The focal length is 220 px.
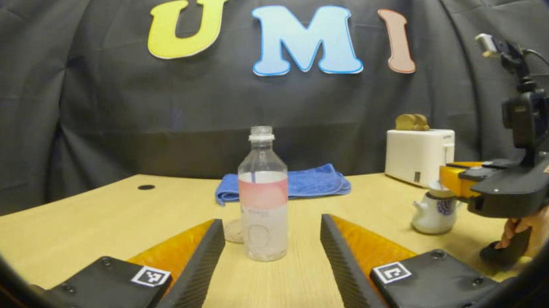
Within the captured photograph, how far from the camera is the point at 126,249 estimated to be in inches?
9.89

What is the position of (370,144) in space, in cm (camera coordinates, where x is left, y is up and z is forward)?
(-33.0, 2.9, 68.3)

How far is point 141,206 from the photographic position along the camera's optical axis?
0.441m

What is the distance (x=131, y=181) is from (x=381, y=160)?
35.38 inches

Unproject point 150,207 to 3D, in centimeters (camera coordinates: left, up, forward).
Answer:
(29.5, -15.8, 44.0)

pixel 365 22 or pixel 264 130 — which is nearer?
pixel 264 130

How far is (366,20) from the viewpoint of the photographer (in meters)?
0.616

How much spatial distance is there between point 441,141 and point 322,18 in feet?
2.026

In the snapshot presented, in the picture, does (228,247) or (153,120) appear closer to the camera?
(228,247)

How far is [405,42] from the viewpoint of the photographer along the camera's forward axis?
0.625 metres

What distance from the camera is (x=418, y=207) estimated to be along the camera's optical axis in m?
0.284

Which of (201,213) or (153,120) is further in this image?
(153,120)

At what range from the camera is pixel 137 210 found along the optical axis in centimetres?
41.6

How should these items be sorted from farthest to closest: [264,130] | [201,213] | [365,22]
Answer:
[365,22], [201,213], [264,130]

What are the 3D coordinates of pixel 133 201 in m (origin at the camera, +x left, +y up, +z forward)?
(0.367, -0.158, 0.464)

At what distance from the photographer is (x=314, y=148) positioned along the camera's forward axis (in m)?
0.707

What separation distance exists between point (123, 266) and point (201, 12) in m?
0.894

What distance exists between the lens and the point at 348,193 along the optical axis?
526mm

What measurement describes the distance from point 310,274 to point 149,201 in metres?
0.450

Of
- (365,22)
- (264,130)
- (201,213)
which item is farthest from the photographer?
(365,22)

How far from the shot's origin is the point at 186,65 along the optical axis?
0.644 metres

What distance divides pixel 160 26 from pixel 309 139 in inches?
30.22

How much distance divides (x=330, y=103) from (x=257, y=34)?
0.381 metres
